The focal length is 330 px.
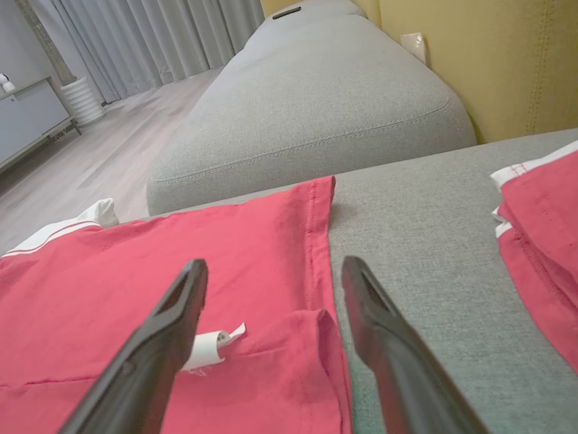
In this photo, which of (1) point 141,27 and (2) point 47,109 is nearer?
(2) point 47,109

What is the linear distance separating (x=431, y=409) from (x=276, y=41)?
125.8 centimetres

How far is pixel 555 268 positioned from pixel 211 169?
1.547 feet

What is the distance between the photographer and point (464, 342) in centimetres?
15.6

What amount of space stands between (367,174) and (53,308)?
30.3 centimetres

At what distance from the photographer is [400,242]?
0.223 m

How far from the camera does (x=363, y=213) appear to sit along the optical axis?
0.262 meters

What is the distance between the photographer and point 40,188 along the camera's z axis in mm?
1919

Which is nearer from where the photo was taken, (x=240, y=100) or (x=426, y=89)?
(x=426, y=89)

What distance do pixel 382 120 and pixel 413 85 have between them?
103 mm

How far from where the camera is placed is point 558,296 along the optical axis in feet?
0.519

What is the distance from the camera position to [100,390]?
59mm

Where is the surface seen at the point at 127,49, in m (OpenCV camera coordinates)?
(-1.696, -1.750, 3.492)

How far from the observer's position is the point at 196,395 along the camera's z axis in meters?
0.155

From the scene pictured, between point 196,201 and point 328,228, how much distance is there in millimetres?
352

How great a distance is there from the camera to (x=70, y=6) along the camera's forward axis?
10.703 ft

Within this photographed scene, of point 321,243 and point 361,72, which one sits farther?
point 361,72

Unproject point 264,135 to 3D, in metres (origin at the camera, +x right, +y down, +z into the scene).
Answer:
(-0.040, -0.131, 0.546)

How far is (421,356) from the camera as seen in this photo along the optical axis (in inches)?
2.74

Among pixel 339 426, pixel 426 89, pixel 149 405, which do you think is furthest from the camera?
pixel 426 89

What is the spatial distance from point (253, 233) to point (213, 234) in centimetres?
4.9

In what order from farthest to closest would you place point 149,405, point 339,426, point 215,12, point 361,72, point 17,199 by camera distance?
point 215,12 → point 17,199 → point 361,72 → point 339,426 → point 149,405

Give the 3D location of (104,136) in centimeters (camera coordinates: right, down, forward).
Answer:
(-140.8, -61.3, 249.7)
